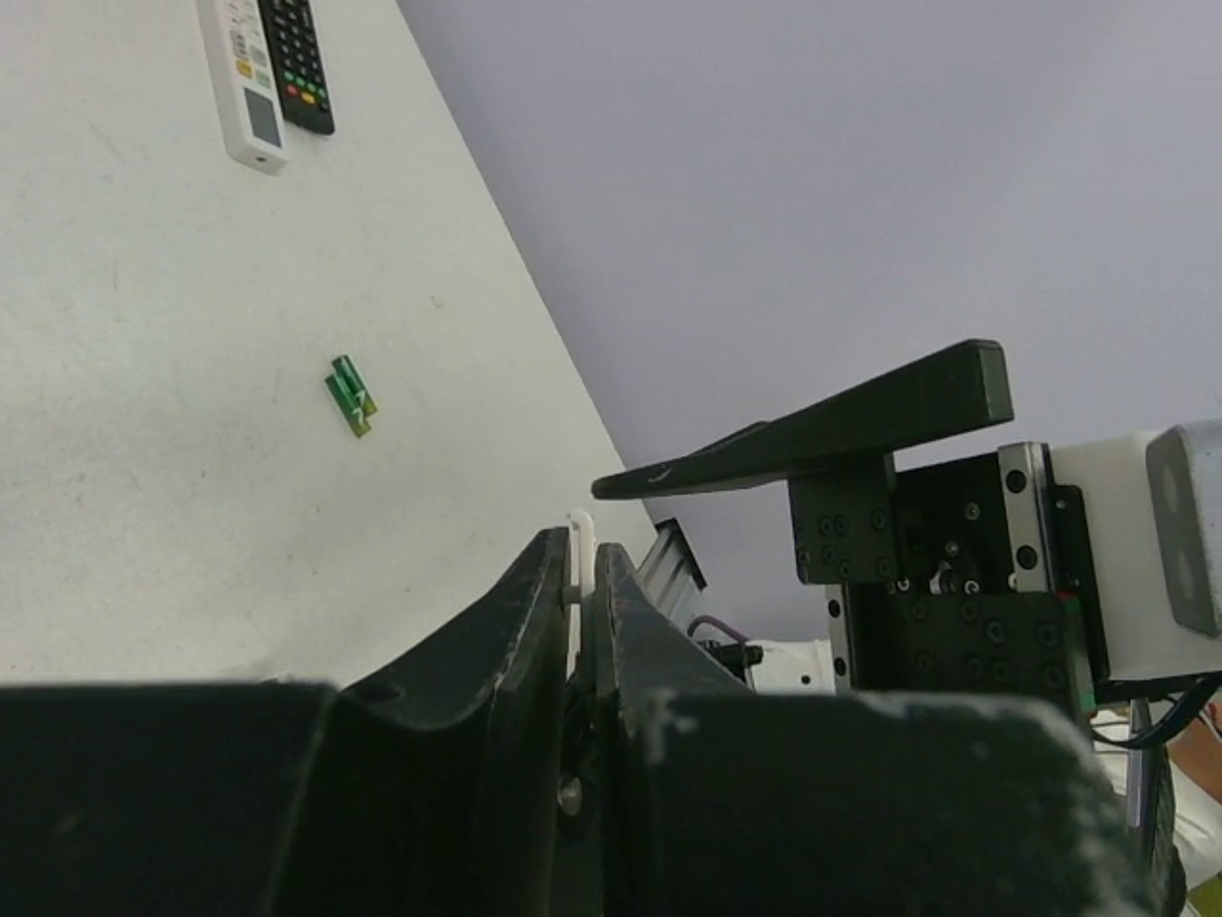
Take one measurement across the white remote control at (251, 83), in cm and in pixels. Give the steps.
True size ≈ 4.0 cm
Edges: (214, 91), (274, 79)
Apparent size = sqrt((274 - 214)^2 + (91 - 79)^2) = 61 px
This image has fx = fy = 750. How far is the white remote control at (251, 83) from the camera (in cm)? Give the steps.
Depth = focal length * true size / apparent size = 750 * 4.0 / 61 = 49.2 cm
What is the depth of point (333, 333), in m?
0.505
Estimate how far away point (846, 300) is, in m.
0.718
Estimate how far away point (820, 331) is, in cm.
73.5
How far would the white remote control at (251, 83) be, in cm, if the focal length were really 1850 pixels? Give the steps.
Depth = focal length * true size / apparent size = 1850 * 4.0 / 61 = 121.3 cm
